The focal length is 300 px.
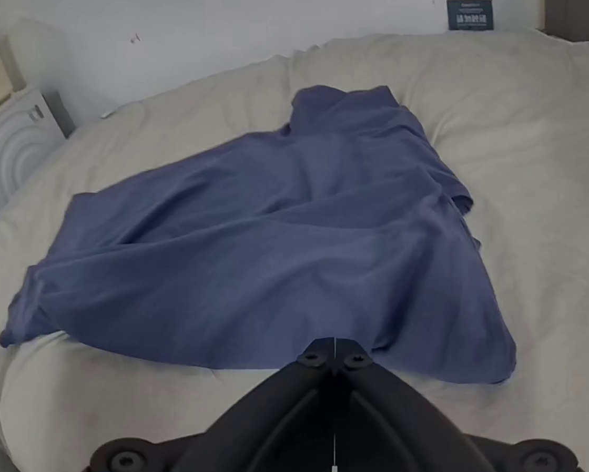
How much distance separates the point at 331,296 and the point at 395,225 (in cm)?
7.8

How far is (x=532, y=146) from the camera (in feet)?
0.887

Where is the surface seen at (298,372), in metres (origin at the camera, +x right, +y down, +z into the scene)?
(0.000, 0.043, 0.088)

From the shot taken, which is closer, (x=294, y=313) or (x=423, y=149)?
(x=294, y=313)

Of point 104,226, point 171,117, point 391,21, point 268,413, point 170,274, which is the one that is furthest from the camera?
point 391,21

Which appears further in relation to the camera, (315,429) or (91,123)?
(91,123)

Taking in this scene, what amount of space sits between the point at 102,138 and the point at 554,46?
4.401ft

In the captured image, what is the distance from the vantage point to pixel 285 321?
215 millimetres

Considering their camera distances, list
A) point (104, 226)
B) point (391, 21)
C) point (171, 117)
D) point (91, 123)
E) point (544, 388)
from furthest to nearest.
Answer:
point (91, 123) → point (391, 21) → point (171, 117) → point (104, 226) → point (544, 388)

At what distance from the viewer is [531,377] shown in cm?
14.6

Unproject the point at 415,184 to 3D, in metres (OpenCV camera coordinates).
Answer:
(0.113, -0.048, 0.261)

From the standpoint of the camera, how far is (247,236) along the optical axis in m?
0.276

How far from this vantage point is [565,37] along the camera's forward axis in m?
0.491

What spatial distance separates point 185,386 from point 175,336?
0.145 feet

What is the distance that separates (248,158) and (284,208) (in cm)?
13.6

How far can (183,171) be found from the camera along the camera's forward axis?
0.431 m

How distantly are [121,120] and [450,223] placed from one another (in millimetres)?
1053

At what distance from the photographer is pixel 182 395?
22.1cm

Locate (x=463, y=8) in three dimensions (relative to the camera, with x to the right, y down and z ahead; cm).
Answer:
(56.0, -78.0, 70.9)

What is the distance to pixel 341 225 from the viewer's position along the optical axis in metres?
0.264

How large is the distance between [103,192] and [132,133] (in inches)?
11.70

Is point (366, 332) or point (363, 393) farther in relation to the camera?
point (366, 332)

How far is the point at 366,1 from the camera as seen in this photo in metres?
0.776
